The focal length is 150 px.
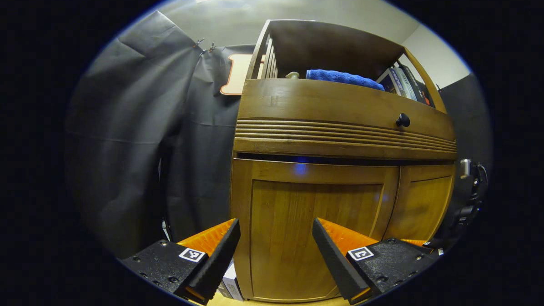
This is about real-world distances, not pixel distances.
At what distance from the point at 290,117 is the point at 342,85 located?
0.119 metres

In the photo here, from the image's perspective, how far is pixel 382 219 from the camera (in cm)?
17.3

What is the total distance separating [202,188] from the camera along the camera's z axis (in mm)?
545

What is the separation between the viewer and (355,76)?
23.2 cm

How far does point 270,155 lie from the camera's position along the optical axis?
0.651 ft

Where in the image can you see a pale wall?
(331, 9)

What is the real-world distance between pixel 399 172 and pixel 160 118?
0.651 metres

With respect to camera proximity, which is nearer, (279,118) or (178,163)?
(279,118)

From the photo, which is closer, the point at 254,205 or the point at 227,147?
the point at 254,205

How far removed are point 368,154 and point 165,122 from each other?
1.861 feet

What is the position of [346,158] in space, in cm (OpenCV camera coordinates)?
(10.3, 0.8, 18.3)

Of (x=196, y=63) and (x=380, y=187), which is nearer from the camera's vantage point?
(x=380, y=187)

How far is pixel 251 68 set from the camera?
250 millimetres

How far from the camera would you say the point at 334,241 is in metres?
0.090

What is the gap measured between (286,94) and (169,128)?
17.17 inches

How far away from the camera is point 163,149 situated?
40.3 cm

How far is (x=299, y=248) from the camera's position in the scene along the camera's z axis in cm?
19.0

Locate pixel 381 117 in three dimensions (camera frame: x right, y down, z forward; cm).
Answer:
(17.8, -6.5, 18.1)
